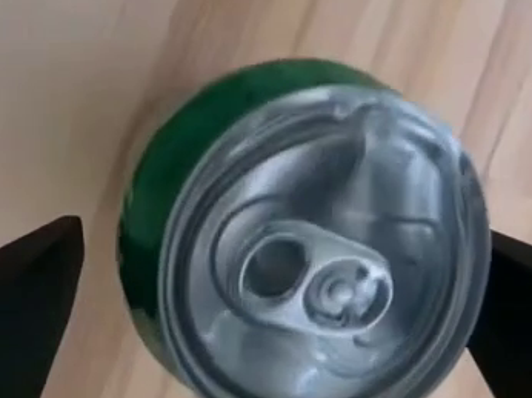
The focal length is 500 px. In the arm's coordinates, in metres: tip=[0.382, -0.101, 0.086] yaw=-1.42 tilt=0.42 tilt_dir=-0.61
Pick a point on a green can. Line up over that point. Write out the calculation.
Green can: pixel (305, 242)
Where the gripper would land: (263, 231)
Gap right in the image ≈ -0.007 m, ignoring height (the point only appears right of the landing spot because of the viewpoint)
Gap up in the image ≈ 0.005 m, ignoring height (the point only appears below the landing spot because of the viewpoint)
Image right, in the arm's axes = (cos(yaw), sin(yaw)) = (cos(-1.42), sin(-1.42)) = (0.150, -0.989)
Image up, in the arm's axes = (-sin(yaw), cos(yaw)) = (0.989, 0.150)
Move = gap right · image right + gap up · image up = -0.007 · (0.150, -0.989) + 0.005 · (0.989, 0.150) = (0.004, 0.008) m
Target = tip + move = (0.382, -0.101) + (0.004, 0.008) = (0.386, -0.093) m
Distance to move = √(0.004² + 0.008²) = 0.009 m
Lined up to begin with (within 0.02 m)? 0.009 < 0.02, so yes
